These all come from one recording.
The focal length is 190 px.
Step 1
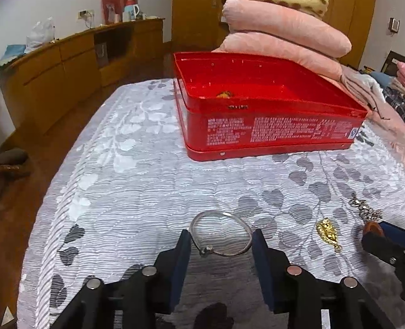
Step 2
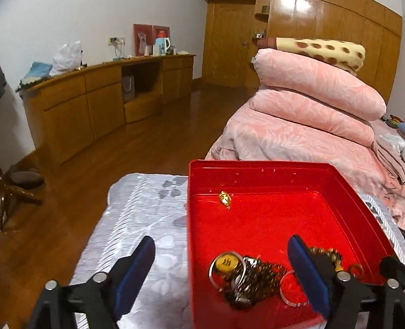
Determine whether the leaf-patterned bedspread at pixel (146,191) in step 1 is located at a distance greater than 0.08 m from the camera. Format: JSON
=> {"answer": true}
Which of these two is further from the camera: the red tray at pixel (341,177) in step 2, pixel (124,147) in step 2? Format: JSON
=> {"answer": "pixel (124,147) in step 2"}
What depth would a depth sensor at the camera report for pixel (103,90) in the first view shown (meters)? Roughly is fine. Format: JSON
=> {"answer_m": 1.56}
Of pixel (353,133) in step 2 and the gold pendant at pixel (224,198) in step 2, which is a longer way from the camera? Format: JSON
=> {"answer": "pixel (353,133) in step 2"}
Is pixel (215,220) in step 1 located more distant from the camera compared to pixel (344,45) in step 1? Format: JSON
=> {"answer": false}
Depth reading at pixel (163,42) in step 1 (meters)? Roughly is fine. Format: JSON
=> {"answer_m": 3.13}
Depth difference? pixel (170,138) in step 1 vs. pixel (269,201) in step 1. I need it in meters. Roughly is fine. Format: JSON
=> {"answer_m": 0.06}
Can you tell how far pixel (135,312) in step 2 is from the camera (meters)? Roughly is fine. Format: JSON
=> {"answer_m": 0.15}
